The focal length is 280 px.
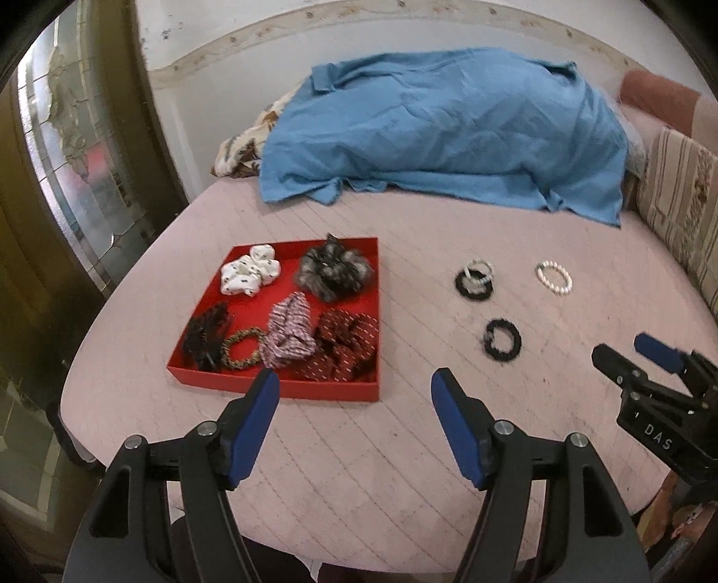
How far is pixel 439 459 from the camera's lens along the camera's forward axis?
0.679 ft

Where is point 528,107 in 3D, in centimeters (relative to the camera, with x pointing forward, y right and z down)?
(41.7, 38.9, -44.1)

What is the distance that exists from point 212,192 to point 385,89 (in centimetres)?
58.2

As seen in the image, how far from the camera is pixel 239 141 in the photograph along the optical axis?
2.263 ft

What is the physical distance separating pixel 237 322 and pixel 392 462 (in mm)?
255

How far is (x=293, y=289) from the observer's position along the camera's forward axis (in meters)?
0.373

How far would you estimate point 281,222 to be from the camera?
0.527m

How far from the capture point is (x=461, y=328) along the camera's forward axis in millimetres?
310

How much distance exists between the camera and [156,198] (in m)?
0.850

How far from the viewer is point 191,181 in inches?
39.51

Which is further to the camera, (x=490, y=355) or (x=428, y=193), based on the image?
(x=428, y=193)

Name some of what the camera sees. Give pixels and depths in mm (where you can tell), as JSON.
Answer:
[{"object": "black hair clip", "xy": [204, 334], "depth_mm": 277}, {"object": "glass door", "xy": [81, 157]}, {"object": "blue cloth", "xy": [444, 130], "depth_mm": 496}, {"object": "pearl bracelet", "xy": [554, 278]}, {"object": "red tray", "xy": [376, 287]}, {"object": "black bracelet", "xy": [503, 340]}]

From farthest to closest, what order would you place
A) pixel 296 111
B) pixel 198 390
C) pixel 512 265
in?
pixel 296 111 → pixel 512 265 → pixel 198 390

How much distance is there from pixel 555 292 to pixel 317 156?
563 millimetres

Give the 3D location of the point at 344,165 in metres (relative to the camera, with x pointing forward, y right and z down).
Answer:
(0.582, -0.027, -0.314)

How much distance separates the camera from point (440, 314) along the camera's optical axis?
32.8 cm

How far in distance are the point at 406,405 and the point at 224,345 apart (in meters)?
0.216
